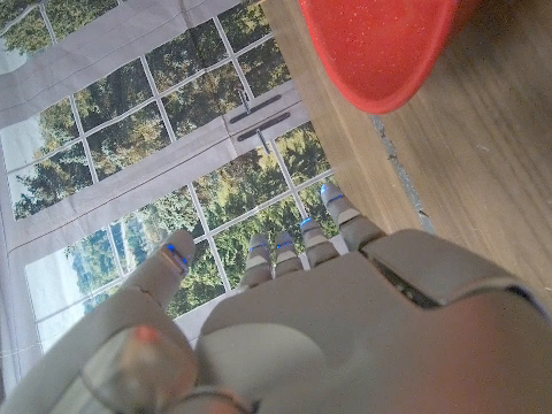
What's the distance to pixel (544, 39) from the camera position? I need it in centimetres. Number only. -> 10.5
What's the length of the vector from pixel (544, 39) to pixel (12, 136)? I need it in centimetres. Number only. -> 92.0
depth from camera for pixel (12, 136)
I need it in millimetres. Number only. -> 633
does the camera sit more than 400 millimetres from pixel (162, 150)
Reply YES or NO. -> YES.
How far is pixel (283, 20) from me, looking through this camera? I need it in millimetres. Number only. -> 468
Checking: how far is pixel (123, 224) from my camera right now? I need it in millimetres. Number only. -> 555
